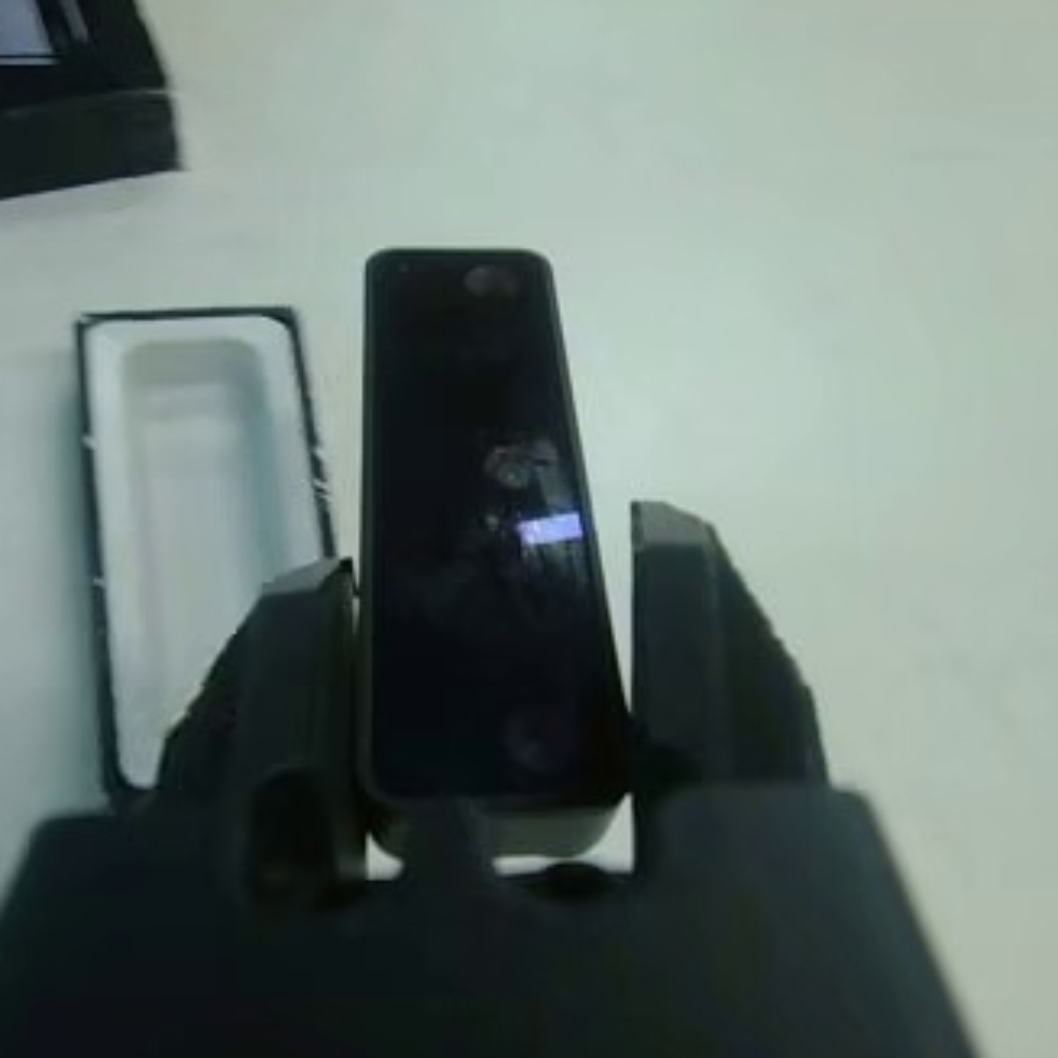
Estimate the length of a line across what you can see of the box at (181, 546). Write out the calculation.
True size ~ 4.7 cm
Endpoints: (91, 553), (330, 537)
Size in the image = sqrt((330 - 91)**2 + (553 - 537)**2) = 240 px
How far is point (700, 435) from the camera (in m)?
0.255
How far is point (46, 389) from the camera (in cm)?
22.3
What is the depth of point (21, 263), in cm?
23.4
